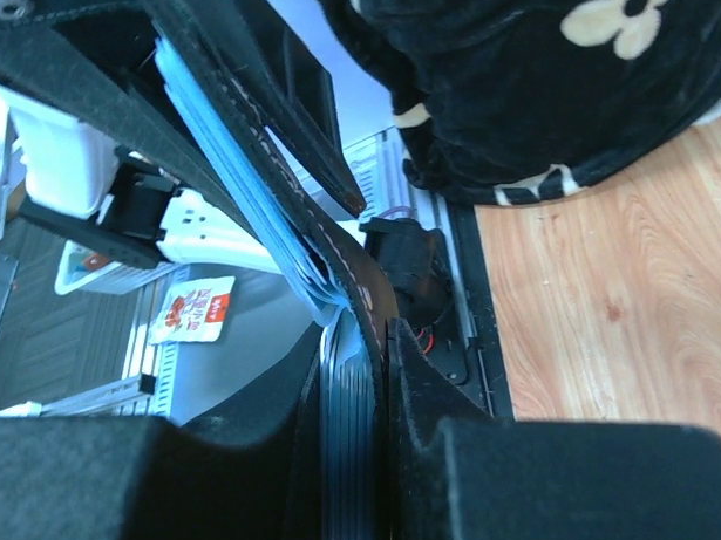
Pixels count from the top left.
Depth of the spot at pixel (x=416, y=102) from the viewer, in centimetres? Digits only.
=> 55.7
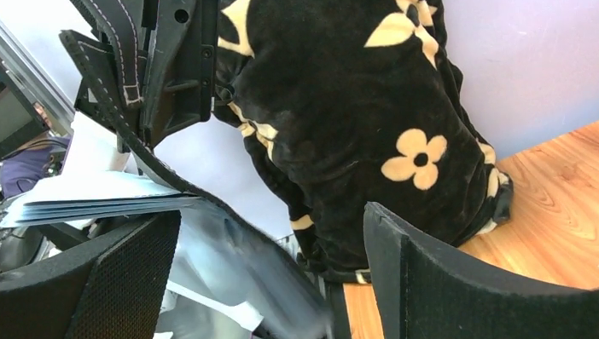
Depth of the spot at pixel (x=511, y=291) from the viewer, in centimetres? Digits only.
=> 6.3
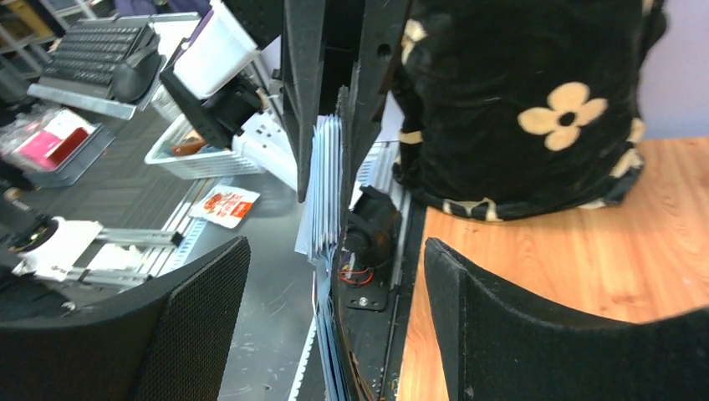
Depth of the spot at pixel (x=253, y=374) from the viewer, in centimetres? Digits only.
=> 55.0
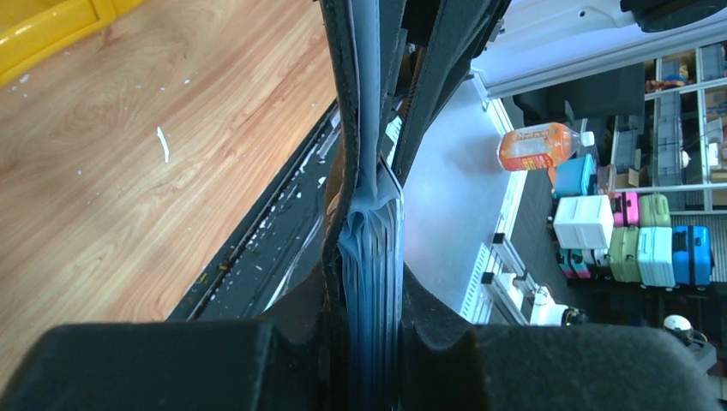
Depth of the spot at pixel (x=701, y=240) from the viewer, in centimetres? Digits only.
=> 339.3
